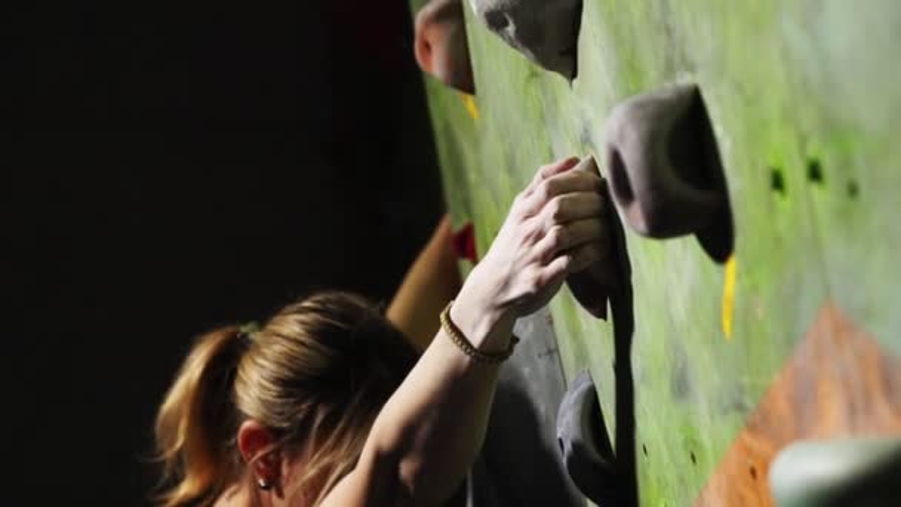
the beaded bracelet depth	202 centimetres
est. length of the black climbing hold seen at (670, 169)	13 centimetres
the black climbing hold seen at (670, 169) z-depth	168 centimetres
